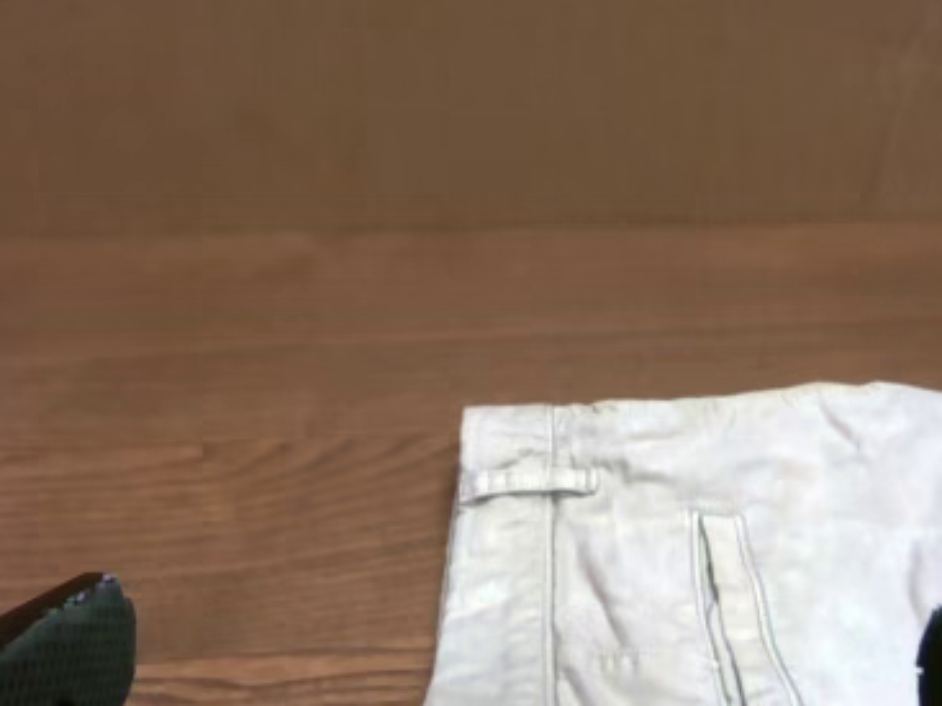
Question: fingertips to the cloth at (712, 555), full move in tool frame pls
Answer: right by 2.7 in, down by 5.9 in and forward by 7.2 in

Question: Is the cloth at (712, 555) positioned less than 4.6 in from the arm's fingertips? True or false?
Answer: false

